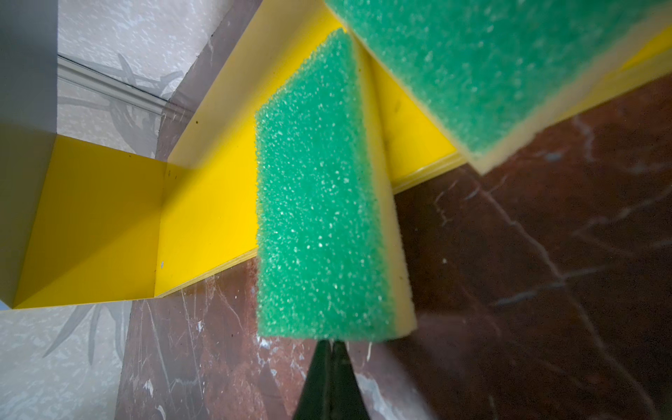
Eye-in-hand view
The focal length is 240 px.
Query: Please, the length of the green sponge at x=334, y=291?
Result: 0.118 m
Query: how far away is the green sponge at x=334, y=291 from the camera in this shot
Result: 0.083 m
